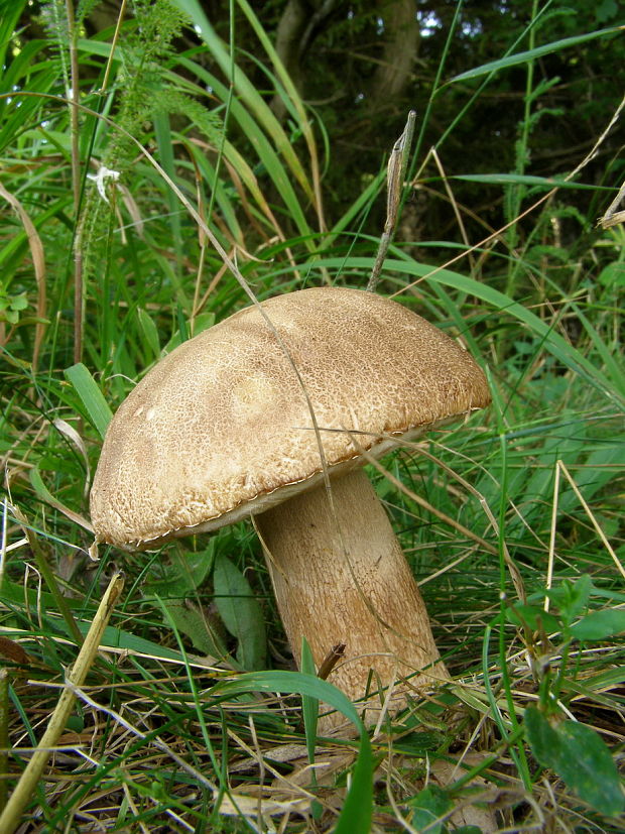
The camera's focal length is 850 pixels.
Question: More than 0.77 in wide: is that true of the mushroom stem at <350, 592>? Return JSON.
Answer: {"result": true}

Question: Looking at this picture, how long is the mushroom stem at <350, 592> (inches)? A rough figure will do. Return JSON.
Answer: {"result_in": 3}

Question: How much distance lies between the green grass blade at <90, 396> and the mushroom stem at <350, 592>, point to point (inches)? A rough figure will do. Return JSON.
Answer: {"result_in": 5}

